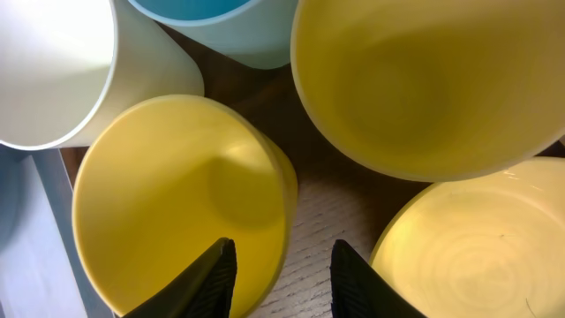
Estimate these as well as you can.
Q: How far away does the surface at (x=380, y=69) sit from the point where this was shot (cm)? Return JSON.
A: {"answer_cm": 15.0}
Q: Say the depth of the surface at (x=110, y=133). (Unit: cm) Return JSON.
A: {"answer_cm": 9.9}
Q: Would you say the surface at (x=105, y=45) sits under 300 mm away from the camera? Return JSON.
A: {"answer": true}
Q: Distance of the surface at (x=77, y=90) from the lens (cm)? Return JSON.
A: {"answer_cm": 14.9}
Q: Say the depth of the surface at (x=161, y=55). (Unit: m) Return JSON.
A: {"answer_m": 0.126}
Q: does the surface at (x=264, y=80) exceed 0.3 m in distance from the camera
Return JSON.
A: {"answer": false}
